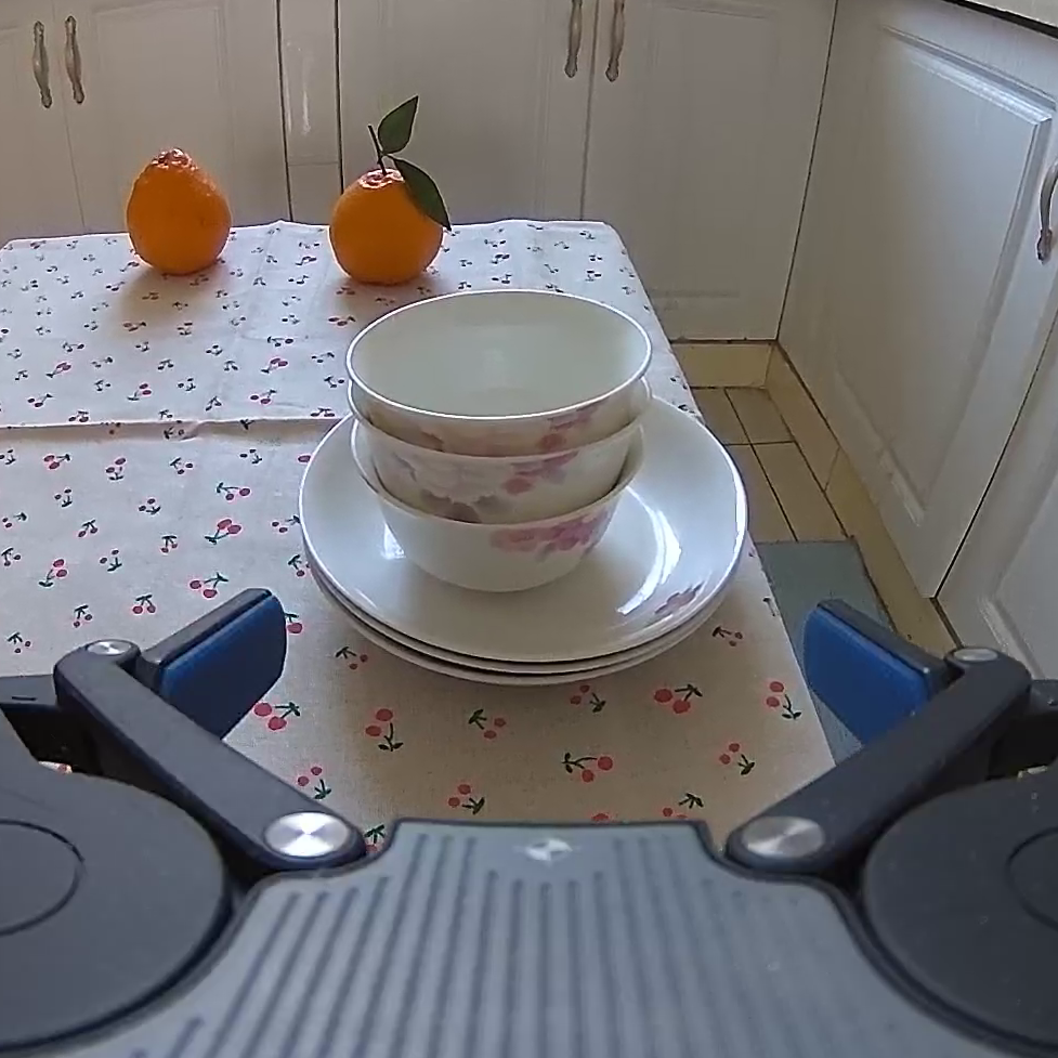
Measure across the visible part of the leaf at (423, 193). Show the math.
Physical size ≈ 5.1 cm
Endpoints: (408, 162), (441, 227)
Size in the image = √((441 - 408)² + (227 - 162)²) = 73 px
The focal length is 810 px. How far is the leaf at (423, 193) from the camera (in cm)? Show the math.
Depth = focal length × physical size / size in the image = 810 × 5.1 / 73 = 56.6 cm
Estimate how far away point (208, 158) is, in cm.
113.6
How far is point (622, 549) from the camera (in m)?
0.336
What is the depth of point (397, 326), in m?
0.309
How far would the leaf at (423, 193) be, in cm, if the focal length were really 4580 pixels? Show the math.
Depth = focal length × physical size / size in the image = 4580 × 5.1 / 73 = 320.0 cm
